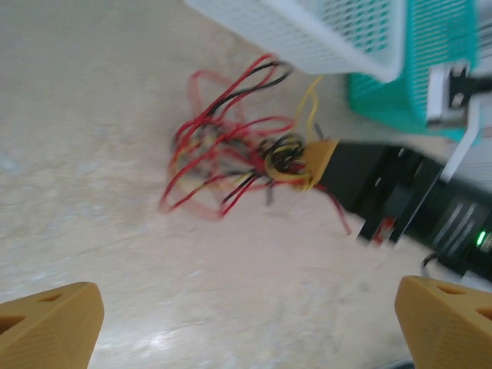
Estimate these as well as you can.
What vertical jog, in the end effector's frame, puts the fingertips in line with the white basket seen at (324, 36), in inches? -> Up by 2.9 inches.
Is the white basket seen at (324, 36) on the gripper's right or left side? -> Right.
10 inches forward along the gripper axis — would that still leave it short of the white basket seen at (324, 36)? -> No.
